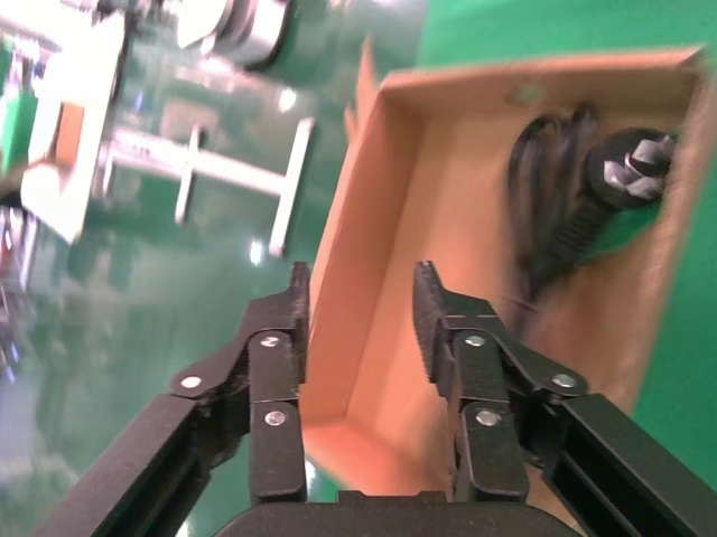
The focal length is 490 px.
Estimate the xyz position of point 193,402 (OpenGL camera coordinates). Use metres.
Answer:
(-0.034, -0.027, -0.098)

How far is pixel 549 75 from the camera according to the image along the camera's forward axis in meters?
0.25

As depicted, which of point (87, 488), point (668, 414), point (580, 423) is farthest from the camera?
point (668, 414)

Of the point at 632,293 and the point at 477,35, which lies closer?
the point at 632,293

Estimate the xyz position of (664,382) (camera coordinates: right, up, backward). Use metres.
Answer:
(0.141, -0.053, -0.230)

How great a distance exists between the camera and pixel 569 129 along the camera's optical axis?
0.845ft

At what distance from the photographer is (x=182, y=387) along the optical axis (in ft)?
0.34

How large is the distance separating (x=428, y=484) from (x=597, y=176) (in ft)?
0.67

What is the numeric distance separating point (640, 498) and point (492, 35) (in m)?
0.30

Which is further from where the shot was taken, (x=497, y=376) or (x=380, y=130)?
(x=380, y=130)

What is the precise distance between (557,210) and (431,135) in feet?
0.40

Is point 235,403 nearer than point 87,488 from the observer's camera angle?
No

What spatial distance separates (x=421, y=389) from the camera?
0.32 meters

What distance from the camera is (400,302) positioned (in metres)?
0.34

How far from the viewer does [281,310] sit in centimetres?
13.5

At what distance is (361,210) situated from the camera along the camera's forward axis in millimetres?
330

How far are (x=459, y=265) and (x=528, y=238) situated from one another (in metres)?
0.06

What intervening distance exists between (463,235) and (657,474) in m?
0.24

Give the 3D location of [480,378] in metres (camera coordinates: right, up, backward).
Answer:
(0.026, -0.024, -0.107)

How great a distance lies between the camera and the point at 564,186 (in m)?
0.25

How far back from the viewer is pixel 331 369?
0.35m

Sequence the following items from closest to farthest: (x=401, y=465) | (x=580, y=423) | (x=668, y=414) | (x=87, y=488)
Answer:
(x=87, y=488), (x=580, y=423), (x=668, y=414), (x=401, y=465)

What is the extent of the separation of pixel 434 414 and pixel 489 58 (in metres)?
0.23
